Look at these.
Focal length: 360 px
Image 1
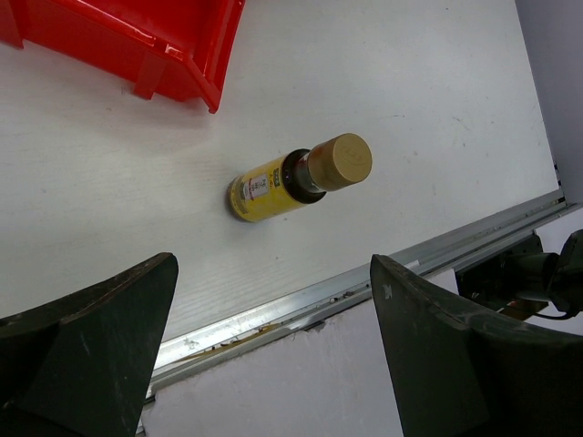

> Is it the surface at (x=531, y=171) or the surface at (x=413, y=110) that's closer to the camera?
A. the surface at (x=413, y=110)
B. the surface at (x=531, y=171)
A
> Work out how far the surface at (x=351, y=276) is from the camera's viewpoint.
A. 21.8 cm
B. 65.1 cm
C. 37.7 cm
C
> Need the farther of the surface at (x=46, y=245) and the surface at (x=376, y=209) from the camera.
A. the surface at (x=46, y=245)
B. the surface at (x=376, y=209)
B
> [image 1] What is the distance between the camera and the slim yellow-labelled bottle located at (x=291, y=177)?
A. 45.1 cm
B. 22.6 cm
B
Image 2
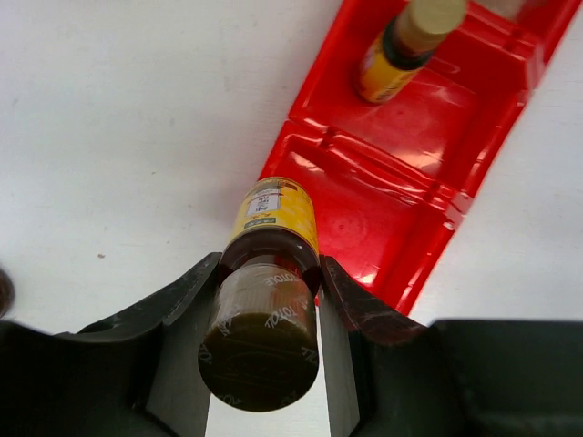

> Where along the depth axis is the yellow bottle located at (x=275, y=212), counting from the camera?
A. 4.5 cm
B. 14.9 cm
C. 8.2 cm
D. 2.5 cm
B
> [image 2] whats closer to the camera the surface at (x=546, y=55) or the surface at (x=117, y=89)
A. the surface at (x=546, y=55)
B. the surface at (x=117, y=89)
A
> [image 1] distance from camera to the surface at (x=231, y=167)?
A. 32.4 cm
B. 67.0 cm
A
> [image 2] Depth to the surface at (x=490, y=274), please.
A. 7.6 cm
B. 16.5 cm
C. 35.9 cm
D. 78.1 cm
C
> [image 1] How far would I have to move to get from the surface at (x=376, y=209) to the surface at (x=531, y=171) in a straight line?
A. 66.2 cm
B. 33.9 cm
B
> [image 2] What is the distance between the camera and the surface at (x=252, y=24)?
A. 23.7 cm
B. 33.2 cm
B
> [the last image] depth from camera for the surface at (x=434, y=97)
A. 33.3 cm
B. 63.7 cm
A
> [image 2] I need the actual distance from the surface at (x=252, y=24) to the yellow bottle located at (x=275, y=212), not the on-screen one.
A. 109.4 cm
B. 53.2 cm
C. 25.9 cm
C
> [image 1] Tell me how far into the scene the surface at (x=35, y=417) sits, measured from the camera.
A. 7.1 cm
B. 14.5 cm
A
